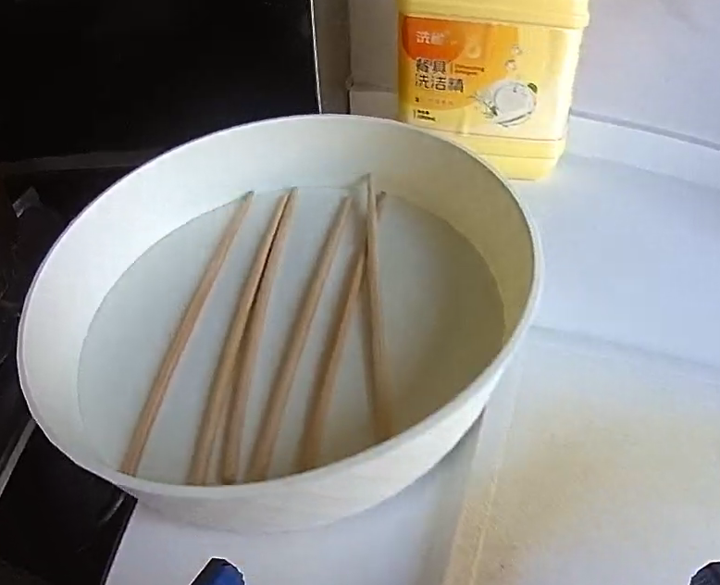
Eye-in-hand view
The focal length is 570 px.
What is the depth value of the spot at pixel <44, 533>? (in centimetres) Tell me briefly.
=> Maybe 27.3 cm.
Is the spot at pixel <424, 481> less than 50 cm out from the lens?
=> Yes.
What's the distance to the spot at pixel <320, 404> from the camera position? (in centimetres) Tell me briefly.
=> Approximately 28.4 cm.
